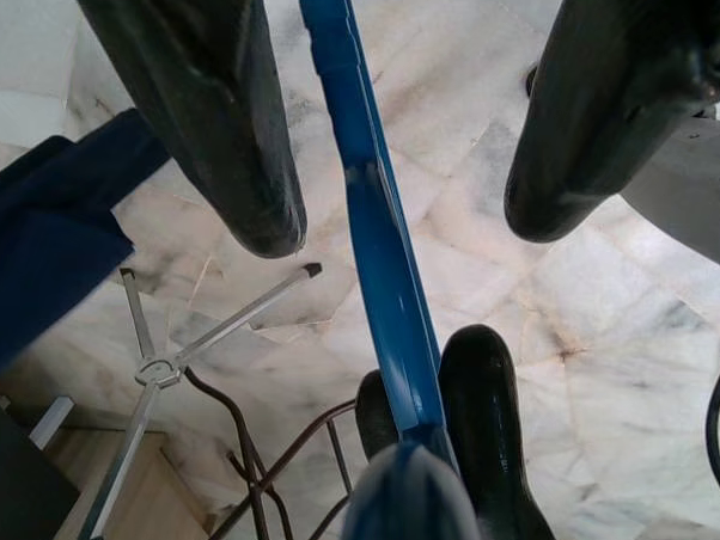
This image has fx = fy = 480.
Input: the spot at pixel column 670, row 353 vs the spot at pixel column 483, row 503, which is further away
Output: The spot at pixel column 670, row 353
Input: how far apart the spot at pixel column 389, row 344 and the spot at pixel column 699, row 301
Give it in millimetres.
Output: 1050 mm
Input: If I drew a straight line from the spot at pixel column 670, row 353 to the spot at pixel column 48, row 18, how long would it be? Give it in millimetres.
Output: 1332 mm
